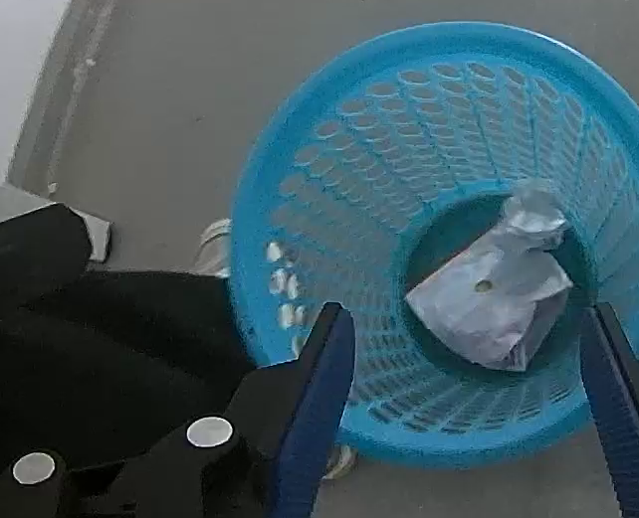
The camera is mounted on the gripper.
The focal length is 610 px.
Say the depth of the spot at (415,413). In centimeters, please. 38.7 cm
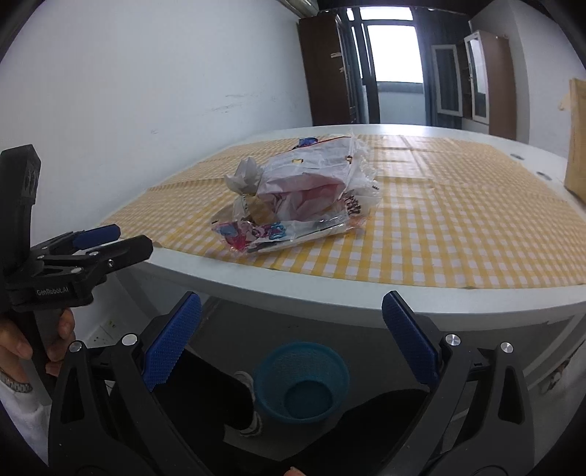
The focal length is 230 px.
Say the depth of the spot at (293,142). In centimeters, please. 83.0 cm
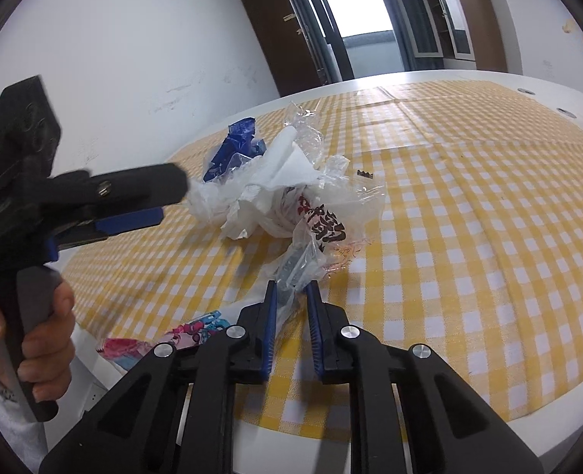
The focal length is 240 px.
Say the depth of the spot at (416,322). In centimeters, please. 10.2 cm
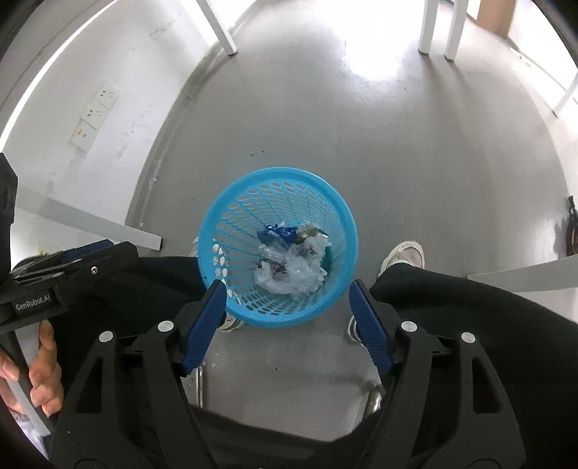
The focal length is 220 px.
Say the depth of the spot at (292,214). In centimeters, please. 52.9 cm
